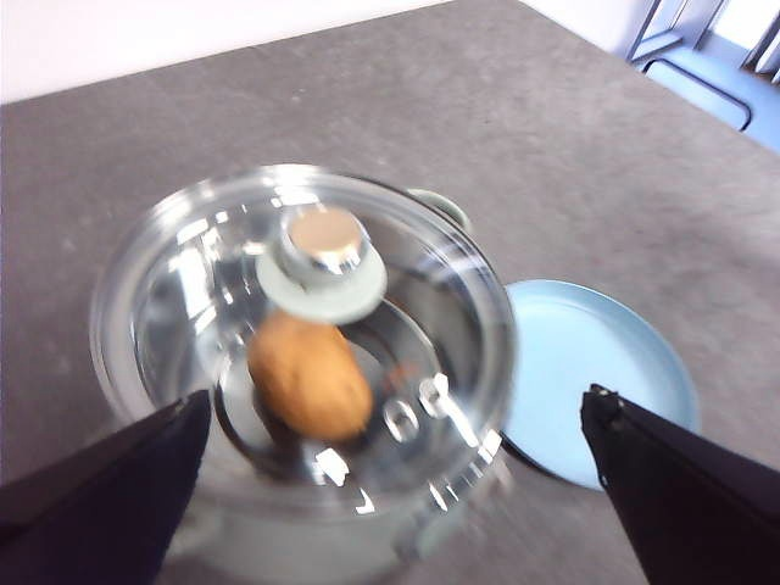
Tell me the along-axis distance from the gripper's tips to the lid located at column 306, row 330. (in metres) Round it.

In the gripper's forward direction, the gap from the tips to the lid located at column 306, row 330 measures 0.21 m.

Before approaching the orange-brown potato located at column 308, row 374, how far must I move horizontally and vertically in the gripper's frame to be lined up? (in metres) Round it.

The alignment correction needed for the orange-brown potato located at column 308, row 374 in the gripper's frame is 0.06 m to the left and 0.09 m down.

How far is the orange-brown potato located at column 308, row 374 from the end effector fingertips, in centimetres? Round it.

Distance from the claw tips to the orange-brown potato located at column 308, row 374 is estimated at 22 cm.

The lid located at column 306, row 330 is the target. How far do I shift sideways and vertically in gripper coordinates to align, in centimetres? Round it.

The in-plane displacement from the gripper axis to the lid located at column 306, row 330 amounts to 6 cm to the left and 8 cm down.

